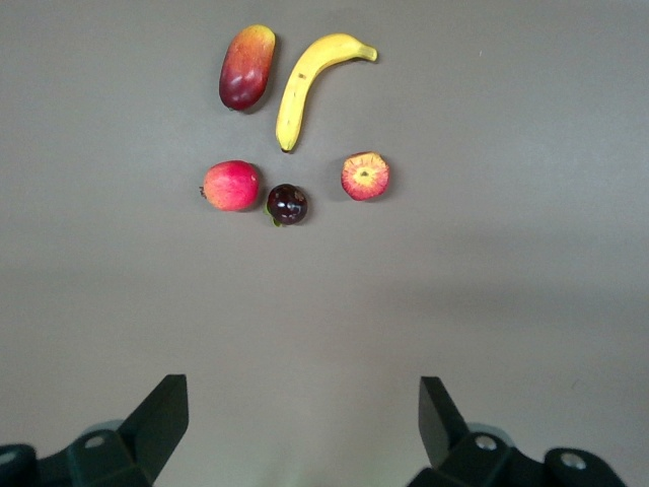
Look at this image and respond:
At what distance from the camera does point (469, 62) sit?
55.8 cm

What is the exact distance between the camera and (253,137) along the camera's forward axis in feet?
1.987

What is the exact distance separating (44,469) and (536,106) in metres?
0.645

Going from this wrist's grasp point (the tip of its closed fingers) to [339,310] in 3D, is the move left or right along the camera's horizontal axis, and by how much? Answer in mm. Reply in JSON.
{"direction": "right", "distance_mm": 29}

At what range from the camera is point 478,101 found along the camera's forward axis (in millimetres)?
565

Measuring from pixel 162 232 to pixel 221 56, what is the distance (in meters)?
0.292

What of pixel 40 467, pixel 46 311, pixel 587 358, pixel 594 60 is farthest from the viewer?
pixel 46 311

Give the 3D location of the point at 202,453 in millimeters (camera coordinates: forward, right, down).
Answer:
(706, -227, 371)

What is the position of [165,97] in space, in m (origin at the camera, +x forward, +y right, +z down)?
(0.607, -0.252, -0.233)

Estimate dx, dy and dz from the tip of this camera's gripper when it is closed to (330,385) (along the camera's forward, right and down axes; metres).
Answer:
(0.495, 0.014, 0.168)

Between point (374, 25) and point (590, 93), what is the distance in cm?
32.0

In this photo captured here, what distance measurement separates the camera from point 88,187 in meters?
0.642

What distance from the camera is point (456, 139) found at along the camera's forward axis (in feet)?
1.892

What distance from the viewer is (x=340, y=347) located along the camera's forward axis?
647mm

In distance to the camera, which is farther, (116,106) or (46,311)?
(46,311)

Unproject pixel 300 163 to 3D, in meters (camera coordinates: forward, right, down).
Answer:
(0.605, -0.042, -0.129)

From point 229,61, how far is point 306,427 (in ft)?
1.946

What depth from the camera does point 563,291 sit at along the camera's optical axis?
597mm

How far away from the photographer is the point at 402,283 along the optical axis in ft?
2.031

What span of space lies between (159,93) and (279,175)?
8.87 inches

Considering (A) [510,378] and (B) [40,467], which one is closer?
(B) [40,467]

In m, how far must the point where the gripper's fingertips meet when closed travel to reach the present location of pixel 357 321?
0.479

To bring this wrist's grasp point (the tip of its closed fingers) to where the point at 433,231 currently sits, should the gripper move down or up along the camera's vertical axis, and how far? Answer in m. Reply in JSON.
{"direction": "up", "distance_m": 0.087}

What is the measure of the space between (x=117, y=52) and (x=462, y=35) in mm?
520

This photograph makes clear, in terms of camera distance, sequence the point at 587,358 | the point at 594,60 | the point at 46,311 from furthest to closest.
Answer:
1. the point at 46,311
2. the point at 587,358
3. the point at 594,60

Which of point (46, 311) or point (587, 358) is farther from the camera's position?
point (46, 311)

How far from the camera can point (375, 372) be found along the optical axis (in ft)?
2.127
